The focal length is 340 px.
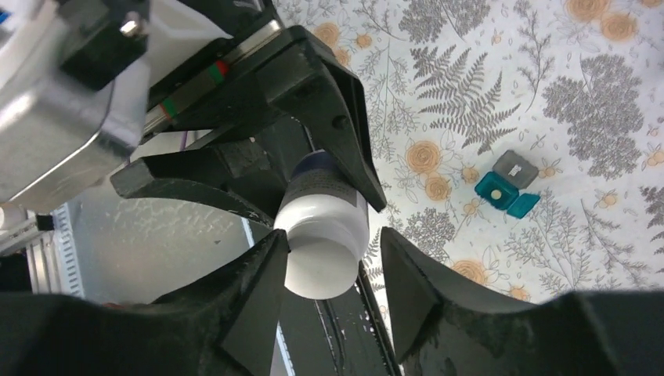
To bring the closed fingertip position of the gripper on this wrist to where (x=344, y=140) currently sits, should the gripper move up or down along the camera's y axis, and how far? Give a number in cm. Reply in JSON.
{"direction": "up", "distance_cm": 4.2}

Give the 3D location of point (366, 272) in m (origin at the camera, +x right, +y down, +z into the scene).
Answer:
(0.039, 0.099, 0.416)

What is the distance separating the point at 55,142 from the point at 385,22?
43.8cm

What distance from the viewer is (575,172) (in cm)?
35.4

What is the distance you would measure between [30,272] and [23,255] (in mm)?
39

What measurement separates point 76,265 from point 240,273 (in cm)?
65.4

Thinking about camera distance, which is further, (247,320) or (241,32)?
(241,32)

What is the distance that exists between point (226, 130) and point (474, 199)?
0.992 feet

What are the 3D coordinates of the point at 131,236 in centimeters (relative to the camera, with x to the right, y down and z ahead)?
(-32.8, 7.3, 54.3)

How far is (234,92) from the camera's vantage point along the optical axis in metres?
0.126

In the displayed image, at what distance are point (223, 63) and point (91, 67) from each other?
0.176 feet

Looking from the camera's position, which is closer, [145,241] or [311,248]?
[311,248]

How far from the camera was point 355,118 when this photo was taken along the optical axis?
0.186 meters

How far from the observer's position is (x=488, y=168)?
1.254 ft

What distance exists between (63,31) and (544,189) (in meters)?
0.408

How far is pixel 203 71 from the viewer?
12.0cm

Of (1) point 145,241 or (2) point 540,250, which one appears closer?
(2) point 540,250

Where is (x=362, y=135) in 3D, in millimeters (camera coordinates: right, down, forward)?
(16, -34, 203)

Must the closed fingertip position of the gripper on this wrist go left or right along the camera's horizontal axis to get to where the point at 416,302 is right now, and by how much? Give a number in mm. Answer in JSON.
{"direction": "right", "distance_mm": 21}

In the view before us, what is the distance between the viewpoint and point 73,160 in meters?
0.078

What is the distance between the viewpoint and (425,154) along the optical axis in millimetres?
406

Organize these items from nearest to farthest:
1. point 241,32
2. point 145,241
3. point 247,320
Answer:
point 247,320, point 241,32, point 145,241

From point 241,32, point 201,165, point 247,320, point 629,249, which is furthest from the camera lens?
point 629,249

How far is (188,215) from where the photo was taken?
508 mm

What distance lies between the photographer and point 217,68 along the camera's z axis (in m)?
0.118

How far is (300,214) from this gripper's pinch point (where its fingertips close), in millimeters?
26

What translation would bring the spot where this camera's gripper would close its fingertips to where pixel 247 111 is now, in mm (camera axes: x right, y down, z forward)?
(-40, -56, 8)
